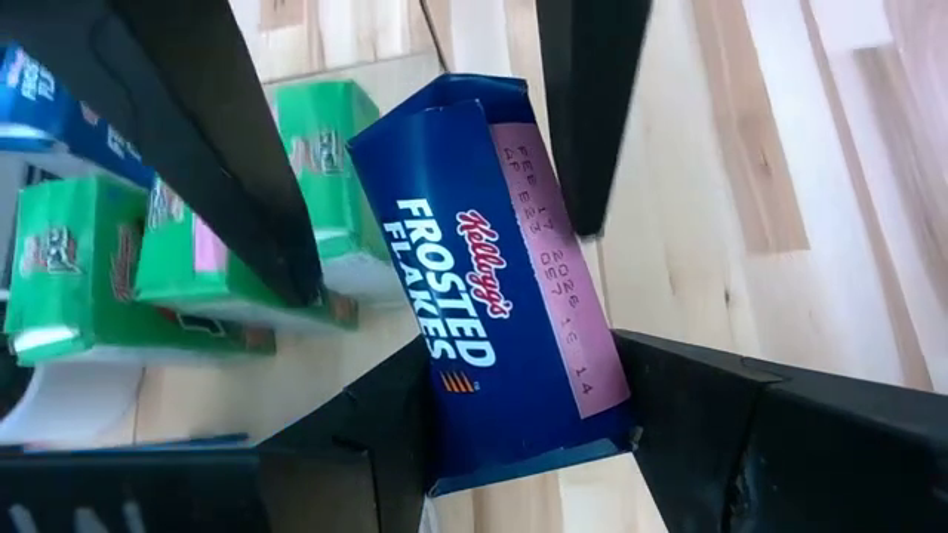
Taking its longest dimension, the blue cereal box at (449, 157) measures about three inches.
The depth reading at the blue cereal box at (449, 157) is three inches.
